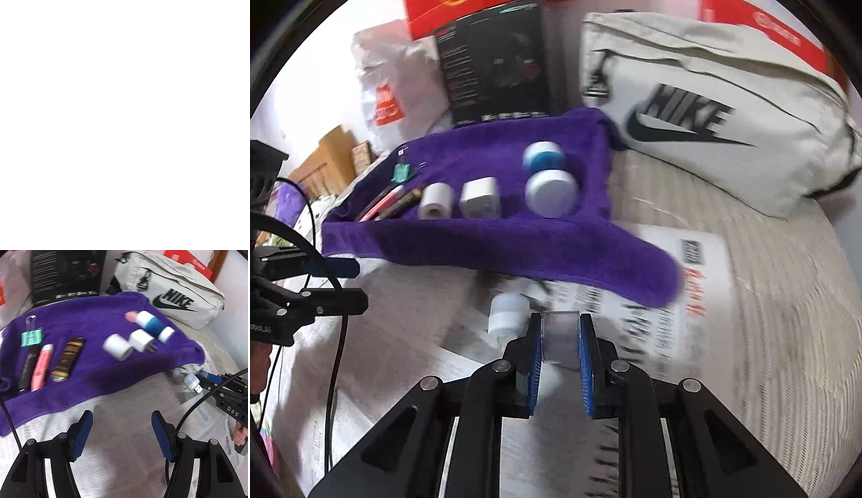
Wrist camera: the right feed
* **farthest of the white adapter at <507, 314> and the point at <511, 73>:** the point at <511, 73>
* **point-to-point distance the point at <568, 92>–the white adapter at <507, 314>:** 43.8cm
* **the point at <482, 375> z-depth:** 7.2cm
